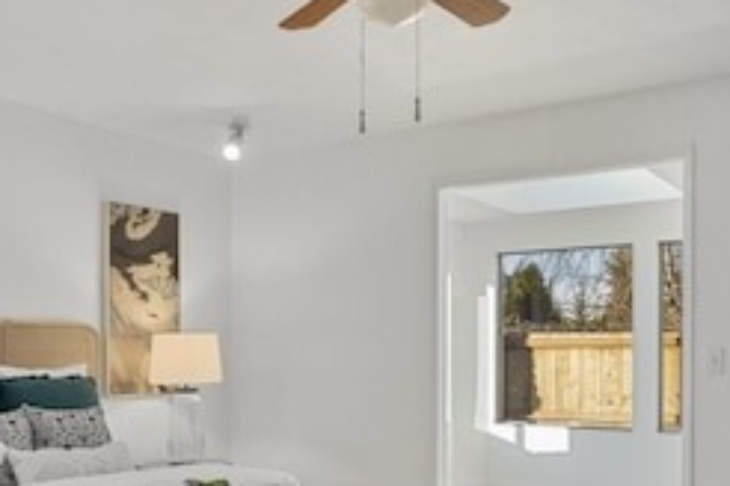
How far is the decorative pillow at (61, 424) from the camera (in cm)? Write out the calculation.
Opposite edges: (29, 427), (109, 427)
True span ≈ 33.2 cm
Apparent span = 109 - 29 = 80 px
Focal length ≈ 900 px
Distance from the camera = focal length × true span / apparent span = 900 × 33.2 / 80 = 373.5 cm
